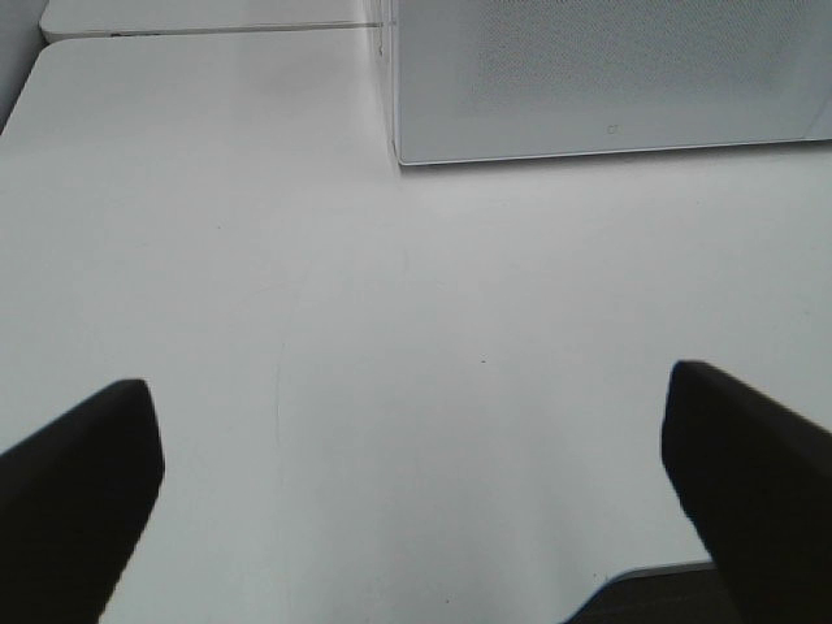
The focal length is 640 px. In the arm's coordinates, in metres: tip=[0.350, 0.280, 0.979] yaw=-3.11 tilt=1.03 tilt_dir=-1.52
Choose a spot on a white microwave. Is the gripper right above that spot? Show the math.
White microwave: at (492, 78)
Going straight down, the gripper lands: below the picture
Error right in the picture ≈ 0.059 m
Error up in the picture ≈ 0.364 m
Picture right, in the arm's axes = (cos(yaw), sin(yaw)) = (cos(-3.11), sin(-3.11)) = (-1.000, -0.032)
Picture up, in the arm's axes = (-sin(yaw), cos(yaw)) = (0.032, -1.000)
Move = error right × picture right + error up × picture up = 0.059 × (-1.000, -0.032) + 0.364 × (0.032, -1.000) = (-0.047, -0.366) m
Goal = tip + move = (0.350, 0.280) + (-0.047, -0.366) = (0.303, -0.086) m
Length of the move = √((-0.047)² + (-0.366)²) = 0.369 m
Lined up (within 0.02 m)? 0.369 ≥ 0.02, so no
